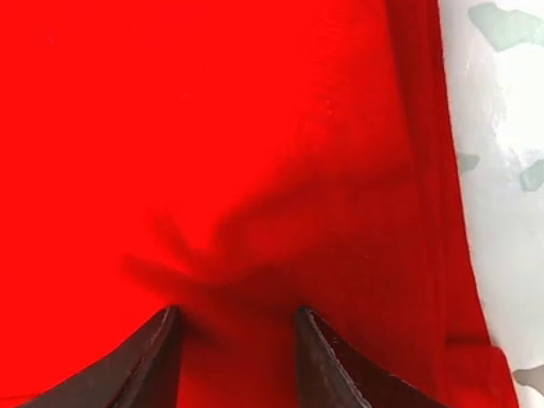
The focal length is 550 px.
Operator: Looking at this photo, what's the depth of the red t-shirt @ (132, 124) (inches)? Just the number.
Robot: 5.3
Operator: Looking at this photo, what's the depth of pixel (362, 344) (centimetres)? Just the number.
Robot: 13.9
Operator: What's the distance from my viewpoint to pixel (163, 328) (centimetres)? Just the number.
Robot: 12.2
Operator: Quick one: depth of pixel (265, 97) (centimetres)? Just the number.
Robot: 12.4
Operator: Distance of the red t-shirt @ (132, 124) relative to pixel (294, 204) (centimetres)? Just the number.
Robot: 4.4
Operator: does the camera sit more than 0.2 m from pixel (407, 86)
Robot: No
